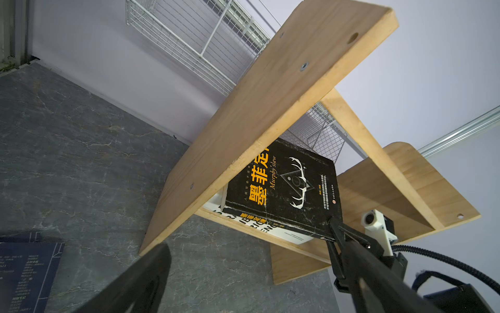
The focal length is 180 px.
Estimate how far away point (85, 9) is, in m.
0.384
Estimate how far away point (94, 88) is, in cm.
49.0
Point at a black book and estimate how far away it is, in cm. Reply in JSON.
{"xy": [283, 191], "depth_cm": 27.2}
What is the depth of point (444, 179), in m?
0.343
